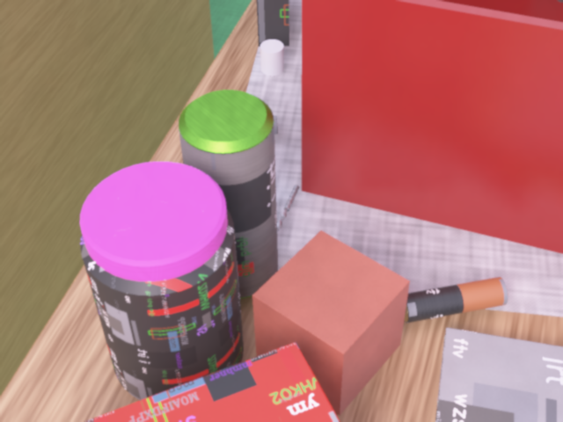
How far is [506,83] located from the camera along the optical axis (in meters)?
0.49

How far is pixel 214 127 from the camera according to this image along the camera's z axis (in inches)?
18.17

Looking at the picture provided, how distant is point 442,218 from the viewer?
1.925 ft

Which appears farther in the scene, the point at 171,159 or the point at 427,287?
the point at 171,159

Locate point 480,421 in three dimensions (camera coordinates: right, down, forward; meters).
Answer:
(0.111, 0.117, 0.473)

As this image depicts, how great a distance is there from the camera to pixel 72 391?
1.652 ft

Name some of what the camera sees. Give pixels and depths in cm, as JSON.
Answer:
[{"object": "cube", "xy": [333, 315], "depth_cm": 46.2}]

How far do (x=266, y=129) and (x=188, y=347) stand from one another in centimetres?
12.4

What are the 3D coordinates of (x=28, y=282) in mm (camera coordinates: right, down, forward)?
(-358, 101, 1202)

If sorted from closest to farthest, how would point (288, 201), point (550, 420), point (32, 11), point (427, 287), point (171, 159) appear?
point (550, 420) < point (427, 287) < point (288, 201) < point (171, 159) < point (32, 11)

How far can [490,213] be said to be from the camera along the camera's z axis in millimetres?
568

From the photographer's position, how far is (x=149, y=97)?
4.814ft

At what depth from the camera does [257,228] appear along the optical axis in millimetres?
503

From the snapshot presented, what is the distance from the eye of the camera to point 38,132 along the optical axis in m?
1.14

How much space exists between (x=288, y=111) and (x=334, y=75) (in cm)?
15.0

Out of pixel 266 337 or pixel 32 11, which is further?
pixel 32 11

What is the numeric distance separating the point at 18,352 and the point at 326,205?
2.511ft

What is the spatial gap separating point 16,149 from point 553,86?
31.06 inches
